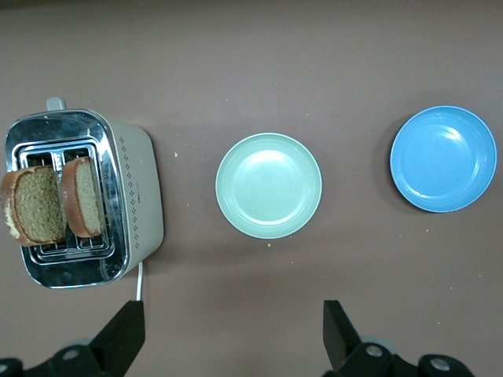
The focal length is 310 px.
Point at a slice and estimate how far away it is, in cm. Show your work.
Location: (30, 195)
Edge pixels: (25, 168), (38, 243)
Span in pixels = sqrt((38 - 25)^2 + (243 - 168)^2) = 76 px
Physical span ≈ 10.0 cm
Depth = focal length * physical span / span in pixels = 310 * 10.0 / 76 = 40.8 cm
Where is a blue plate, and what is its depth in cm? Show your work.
Location: (444, 147)
Edge pixels: (443, 106), (443, 211)
Span in pixels = 211 - 106 = 105 px
Physical span ≈ 19.6 cm
Depth = focal length * physical span / span in pixels = 310 * 19.6 / 105 = 57.9 cm
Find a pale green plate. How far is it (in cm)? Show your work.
Location: (268, 186)
Edge pixels: (231, 223), (305, 148)
Span in pixels = sqrt((305 - 231)^2 + (223 - 148)^2) = 105 px
Physical span ≈ 19.8 cm
Depth = focal length * physical span / span in pixels = 310 * 19.8 / 105 = 58.5 cm
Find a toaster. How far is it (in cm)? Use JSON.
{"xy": [60, 135], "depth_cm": 40.8}
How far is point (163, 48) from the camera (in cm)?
57.7
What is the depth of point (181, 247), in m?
0.605
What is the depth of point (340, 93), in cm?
57.7
